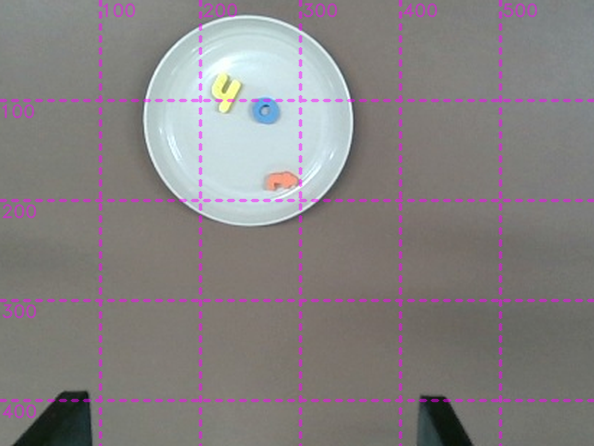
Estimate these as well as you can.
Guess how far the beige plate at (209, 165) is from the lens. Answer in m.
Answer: 0.555
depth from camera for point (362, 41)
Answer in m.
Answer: 0.531
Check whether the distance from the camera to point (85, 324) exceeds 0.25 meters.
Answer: Yes
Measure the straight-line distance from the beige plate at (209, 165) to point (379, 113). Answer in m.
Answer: 0.176
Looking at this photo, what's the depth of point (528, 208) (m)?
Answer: 0.575
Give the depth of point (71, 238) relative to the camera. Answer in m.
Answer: 0.581
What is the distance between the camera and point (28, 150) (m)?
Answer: 0.557
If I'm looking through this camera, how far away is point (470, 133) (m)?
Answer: 0.554
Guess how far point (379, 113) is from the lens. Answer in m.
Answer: 0.549
